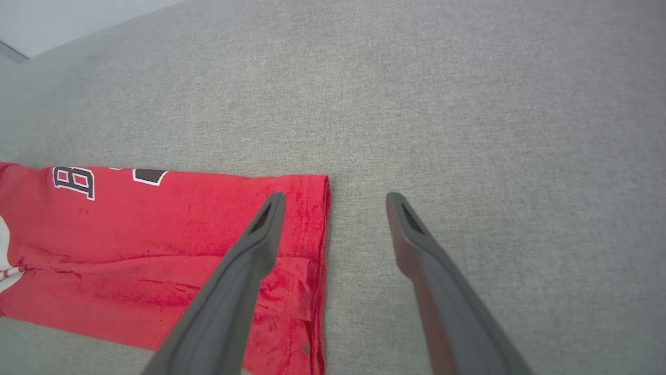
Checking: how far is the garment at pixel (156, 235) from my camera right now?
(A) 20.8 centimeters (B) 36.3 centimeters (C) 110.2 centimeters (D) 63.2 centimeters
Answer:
A
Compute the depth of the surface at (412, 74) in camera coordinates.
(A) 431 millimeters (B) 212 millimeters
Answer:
B
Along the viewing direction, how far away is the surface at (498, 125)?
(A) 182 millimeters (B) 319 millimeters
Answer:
A
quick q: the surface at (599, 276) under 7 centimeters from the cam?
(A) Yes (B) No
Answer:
B
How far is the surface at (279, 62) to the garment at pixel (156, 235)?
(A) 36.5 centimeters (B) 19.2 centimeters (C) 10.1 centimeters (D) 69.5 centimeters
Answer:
B
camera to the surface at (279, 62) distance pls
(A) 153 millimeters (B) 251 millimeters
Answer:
B
